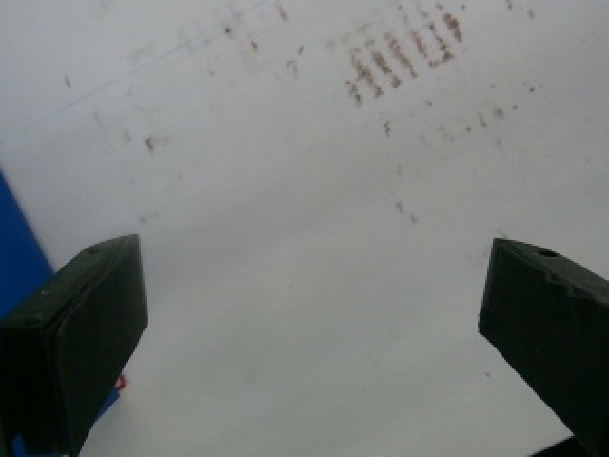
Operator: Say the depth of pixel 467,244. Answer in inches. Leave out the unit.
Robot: 9.5
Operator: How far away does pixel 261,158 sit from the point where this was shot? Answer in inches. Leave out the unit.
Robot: 9.1
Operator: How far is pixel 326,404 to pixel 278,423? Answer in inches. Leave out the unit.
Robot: 1.2
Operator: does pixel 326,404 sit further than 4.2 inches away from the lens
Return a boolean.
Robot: True
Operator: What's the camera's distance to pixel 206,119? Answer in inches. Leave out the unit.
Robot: 8.9
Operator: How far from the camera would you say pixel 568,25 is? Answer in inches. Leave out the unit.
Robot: 9.5
